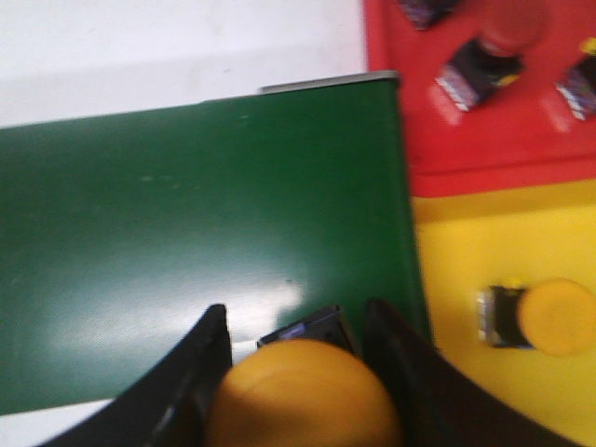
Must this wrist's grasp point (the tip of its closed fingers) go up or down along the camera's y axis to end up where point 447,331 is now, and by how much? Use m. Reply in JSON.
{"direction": "down", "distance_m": 0.043}

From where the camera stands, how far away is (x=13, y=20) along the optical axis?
35.4 cm

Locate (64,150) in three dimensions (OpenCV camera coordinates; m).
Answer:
(-0.126, -0.034, 0.254)

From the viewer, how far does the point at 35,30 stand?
35.2 centimetres

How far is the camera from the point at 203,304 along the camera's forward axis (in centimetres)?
23.5

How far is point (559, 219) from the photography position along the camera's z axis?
0.999 feet

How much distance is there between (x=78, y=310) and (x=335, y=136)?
0.16 m

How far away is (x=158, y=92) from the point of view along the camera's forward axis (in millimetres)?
337

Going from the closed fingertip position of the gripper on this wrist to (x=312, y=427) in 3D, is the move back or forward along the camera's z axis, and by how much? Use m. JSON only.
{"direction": "back", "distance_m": 0.038}

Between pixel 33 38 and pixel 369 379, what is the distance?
376 millimetres

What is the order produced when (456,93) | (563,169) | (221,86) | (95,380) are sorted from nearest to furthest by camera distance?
(95,380) < (563,169) < (456,93) < (221,86)

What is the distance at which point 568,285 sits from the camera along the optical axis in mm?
223

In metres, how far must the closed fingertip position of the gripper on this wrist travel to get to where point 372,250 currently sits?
0.13

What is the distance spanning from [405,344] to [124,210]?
195 mm

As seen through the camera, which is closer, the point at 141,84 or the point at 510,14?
the point at 510,14

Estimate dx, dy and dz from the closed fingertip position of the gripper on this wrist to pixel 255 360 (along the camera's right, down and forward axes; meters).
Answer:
(-0.011, -0.003, -0.028)

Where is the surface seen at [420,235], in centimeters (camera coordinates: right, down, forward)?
(8.3, 1.5, 30.5)

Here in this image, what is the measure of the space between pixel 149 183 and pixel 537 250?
0.24 metres

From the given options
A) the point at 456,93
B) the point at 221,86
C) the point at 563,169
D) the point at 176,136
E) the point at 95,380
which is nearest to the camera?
the point at 95,380

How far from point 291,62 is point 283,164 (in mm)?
123

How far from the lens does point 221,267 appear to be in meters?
0.24

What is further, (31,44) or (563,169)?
(31,44)

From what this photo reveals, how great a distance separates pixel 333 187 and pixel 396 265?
2.06 inches

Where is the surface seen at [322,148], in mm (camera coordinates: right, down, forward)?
(15, -35, 251)

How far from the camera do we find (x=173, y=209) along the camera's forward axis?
0.25 m

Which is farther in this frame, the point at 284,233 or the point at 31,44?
the point at 31,44

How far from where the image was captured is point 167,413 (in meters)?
0.07
